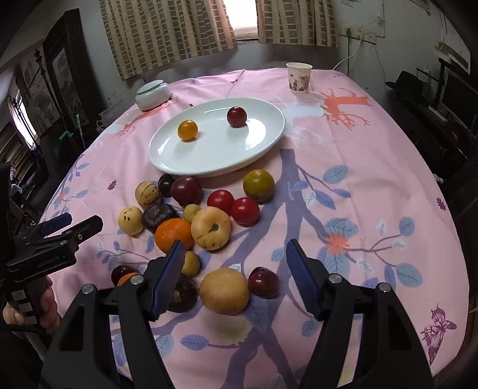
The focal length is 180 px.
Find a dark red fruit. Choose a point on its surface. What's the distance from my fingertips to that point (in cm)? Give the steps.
Where the fingertips would meet: pixel (238, 246), depth ≈ 12.9 cm
Dark red fruit: pixel (236, 115), depth ≈ 32.6 cm
Forward = object depth - fingertip depth = 32.6 - 12.9 = 19.7 cm
Right of the fingertips ≈ -0.2 cm
Down from the fingertips ≈ -18.8 cm
Straight-line distance = sqrt(forward^2 + right^2 + down^2) = sqrt(19.7^2 + (-0.2)^2 + (-18.8)^2) = 27.2 cm
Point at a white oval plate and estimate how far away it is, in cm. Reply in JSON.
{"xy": [221, 149], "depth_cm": 30.8}
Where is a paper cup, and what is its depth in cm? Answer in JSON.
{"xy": [299, 72], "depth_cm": 37.9}
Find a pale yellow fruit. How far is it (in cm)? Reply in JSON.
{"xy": [223, 289], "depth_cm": 14.1}
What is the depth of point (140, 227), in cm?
22.0
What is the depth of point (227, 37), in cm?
81.2
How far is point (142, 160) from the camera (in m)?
0.344
